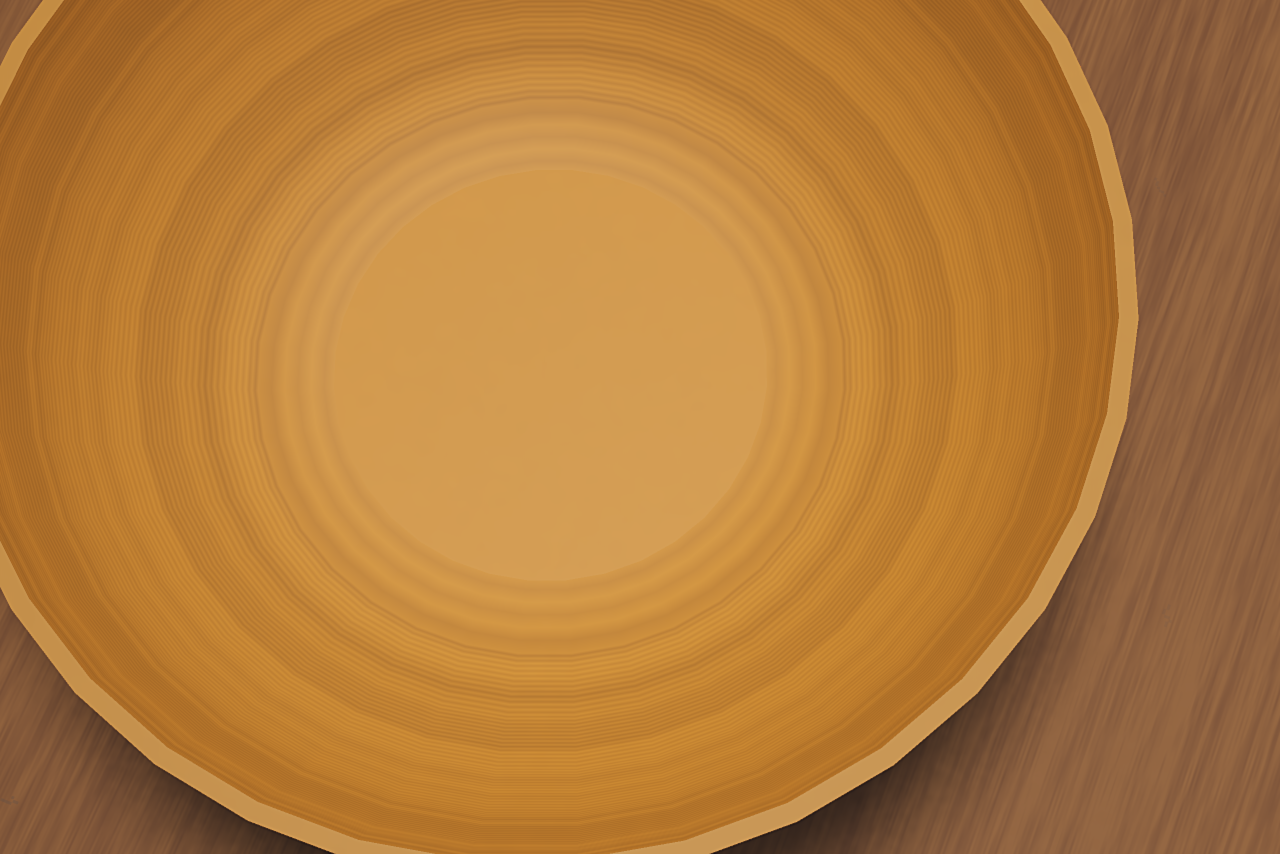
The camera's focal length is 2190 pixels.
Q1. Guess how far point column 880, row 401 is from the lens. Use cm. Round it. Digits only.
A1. 38

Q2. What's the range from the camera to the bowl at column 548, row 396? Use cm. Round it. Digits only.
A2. 39

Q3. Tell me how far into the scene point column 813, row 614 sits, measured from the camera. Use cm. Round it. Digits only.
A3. 37

